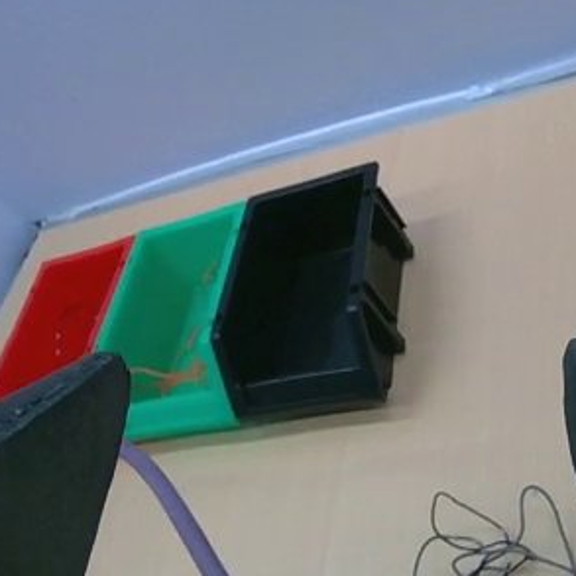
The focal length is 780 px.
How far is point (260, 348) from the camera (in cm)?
59.2
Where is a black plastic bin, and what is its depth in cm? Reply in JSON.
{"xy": [307, 339], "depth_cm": 61.8}
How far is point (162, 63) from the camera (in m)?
0.77
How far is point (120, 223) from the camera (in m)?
0.89
